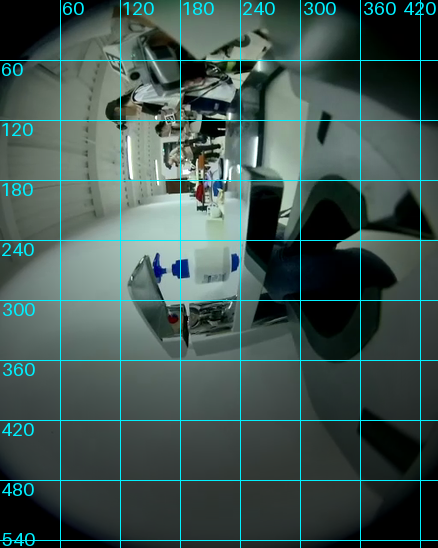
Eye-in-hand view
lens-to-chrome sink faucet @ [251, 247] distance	0.071 m
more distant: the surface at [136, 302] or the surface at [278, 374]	the surface at [278, 374]
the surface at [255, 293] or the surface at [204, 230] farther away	the surface at [204, 230]
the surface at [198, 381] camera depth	0.130 m
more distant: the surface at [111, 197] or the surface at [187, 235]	the surface at [111, 197]
